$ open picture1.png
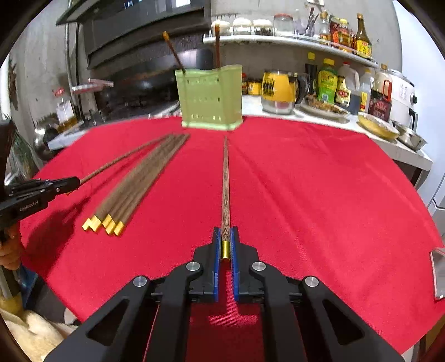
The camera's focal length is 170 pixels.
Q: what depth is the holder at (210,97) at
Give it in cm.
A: 31.8
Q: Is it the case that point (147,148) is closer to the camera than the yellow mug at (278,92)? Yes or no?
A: yes
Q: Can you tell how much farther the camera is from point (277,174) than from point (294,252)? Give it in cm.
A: 8.7
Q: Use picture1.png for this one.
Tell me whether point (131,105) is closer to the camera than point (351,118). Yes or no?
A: no
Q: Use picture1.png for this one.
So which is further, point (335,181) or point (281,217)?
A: point (335,181)
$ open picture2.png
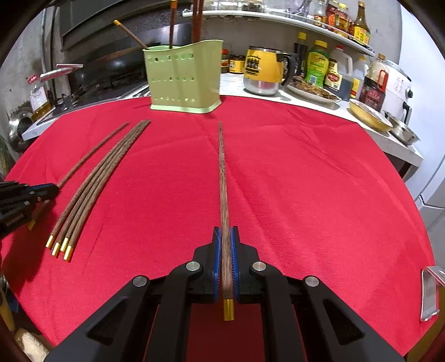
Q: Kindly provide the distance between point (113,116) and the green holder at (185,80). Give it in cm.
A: 18.7
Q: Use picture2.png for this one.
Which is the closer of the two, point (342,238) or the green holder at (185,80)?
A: point (342,238)
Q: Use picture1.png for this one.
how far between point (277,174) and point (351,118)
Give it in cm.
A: 58.5
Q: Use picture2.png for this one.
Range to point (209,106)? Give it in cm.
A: 29.0
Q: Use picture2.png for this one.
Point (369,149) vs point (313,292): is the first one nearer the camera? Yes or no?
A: no
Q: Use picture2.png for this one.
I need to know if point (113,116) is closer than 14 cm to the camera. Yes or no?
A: no
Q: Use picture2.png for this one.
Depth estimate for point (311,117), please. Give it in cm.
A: 31.0
